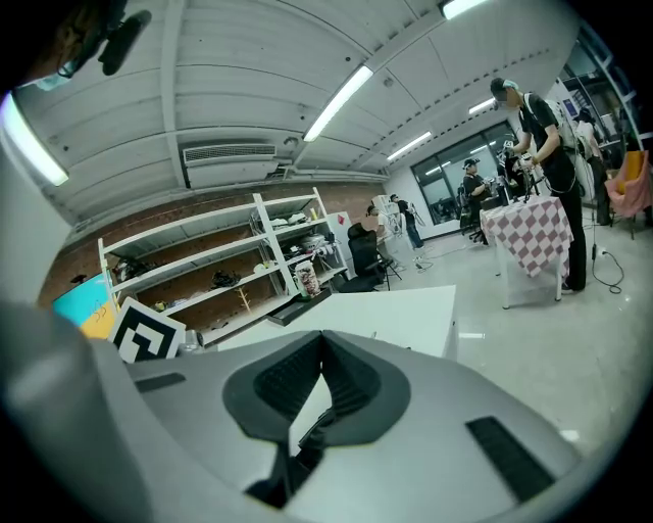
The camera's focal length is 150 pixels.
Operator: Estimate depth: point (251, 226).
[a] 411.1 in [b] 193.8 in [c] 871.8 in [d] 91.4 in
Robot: [d] 91.4 in
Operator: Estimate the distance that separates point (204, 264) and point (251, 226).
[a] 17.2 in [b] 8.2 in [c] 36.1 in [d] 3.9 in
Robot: [c] 36.1 in
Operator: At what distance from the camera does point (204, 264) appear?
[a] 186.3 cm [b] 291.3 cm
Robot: [a] 186.3 cm
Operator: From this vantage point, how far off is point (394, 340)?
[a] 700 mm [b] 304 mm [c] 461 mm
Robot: [b] 304 mm
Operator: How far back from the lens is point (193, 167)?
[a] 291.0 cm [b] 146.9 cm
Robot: [b] 146.9 cm
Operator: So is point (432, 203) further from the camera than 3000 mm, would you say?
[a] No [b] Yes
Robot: [b] Yes
